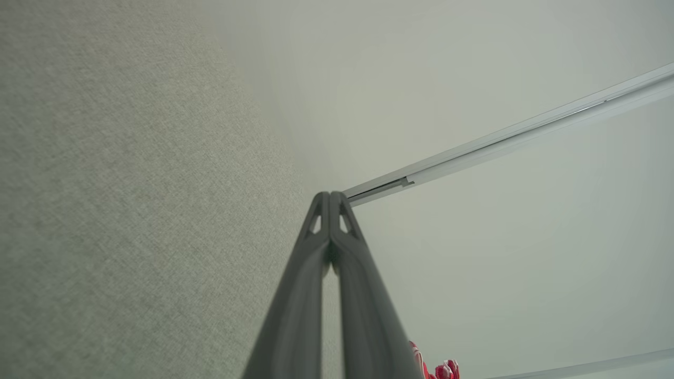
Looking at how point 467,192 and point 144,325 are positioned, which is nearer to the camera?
point 144,325

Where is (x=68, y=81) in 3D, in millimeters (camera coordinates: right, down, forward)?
(-167, -63, 153)

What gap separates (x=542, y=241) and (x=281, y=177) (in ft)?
2.70

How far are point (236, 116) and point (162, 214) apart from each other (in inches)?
6.22

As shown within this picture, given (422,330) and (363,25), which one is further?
(422,330)

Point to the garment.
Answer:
(439, 368)

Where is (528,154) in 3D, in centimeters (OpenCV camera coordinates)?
(49.3, -7.1, 65.5)

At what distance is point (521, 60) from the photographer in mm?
567

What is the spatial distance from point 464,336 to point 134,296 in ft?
3.75

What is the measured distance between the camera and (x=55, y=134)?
138mm

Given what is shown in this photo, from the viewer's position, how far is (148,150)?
18.4 cm

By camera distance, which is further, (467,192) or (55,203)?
(467,192)

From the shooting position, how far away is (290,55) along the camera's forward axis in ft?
2.10

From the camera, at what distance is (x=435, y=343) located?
1007 millimetres

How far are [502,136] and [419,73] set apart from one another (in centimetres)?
26.6

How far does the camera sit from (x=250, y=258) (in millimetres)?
229

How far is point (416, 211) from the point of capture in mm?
784

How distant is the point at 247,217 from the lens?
24.6 cm
